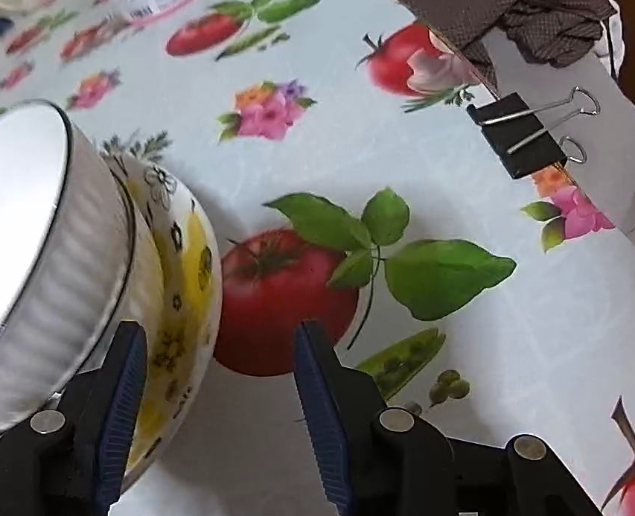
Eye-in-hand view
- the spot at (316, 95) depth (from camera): 253 millimetres
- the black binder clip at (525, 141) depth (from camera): 199 millimetres
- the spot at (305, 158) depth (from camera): 228 millimetres
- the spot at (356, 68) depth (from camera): 258 millimetres
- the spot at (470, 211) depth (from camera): 191 millimetres
